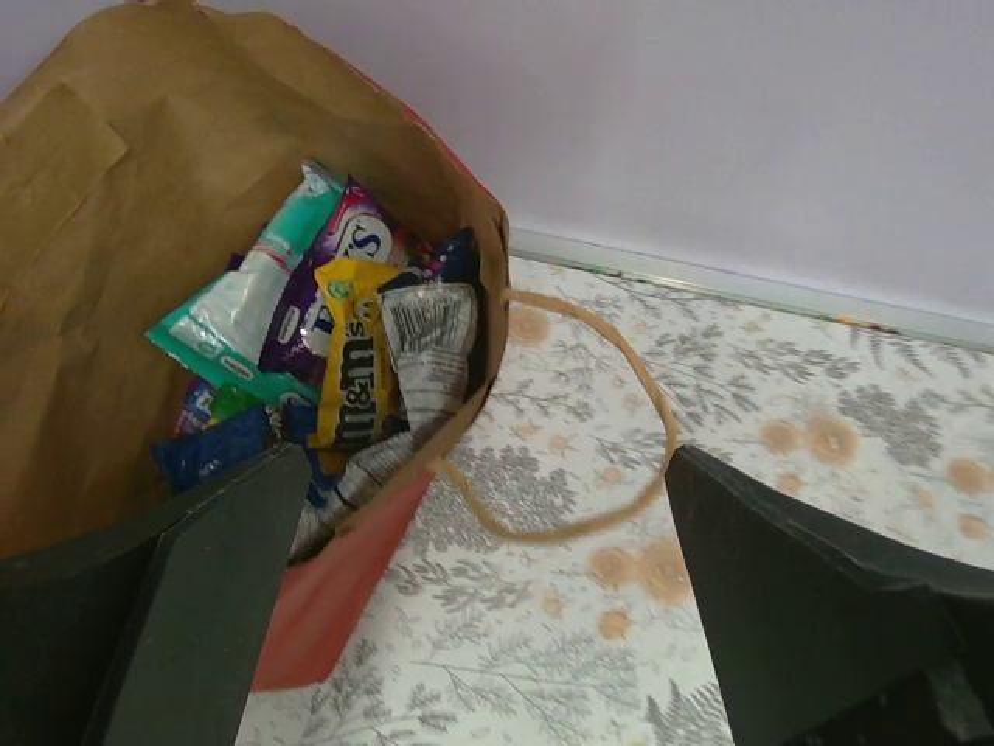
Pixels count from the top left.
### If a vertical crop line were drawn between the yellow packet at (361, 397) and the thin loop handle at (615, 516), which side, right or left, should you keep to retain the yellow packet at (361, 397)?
left

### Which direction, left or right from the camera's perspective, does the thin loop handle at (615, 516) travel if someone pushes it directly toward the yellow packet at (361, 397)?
left

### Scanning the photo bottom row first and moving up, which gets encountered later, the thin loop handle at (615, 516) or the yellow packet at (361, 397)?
the yellow packet

